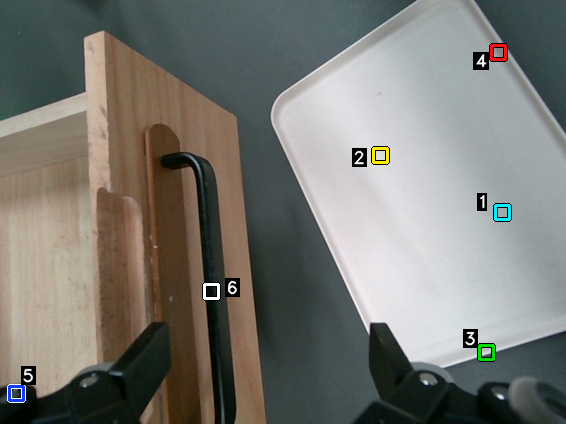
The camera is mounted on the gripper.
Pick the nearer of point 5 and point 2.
Point 5 is closer to the camera.
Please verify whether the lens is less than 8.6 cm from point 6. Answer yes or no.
No.
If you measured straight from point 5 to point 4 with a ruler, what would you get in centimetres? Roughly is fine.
Around 48 cm, point to point.
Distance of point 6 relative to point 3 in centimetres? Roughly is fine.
They're about 34 cm apart.
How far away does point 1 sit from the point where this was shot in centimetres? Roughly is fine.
37 cm or so.
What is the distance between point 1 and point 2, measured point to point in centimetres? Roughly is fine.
The distance is about 15 cm.
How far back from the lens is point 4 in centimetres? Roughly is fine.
Point 4 sits about 38 cm away.
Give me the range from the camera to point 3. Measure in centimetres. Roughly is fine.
Looks like 37 cm.
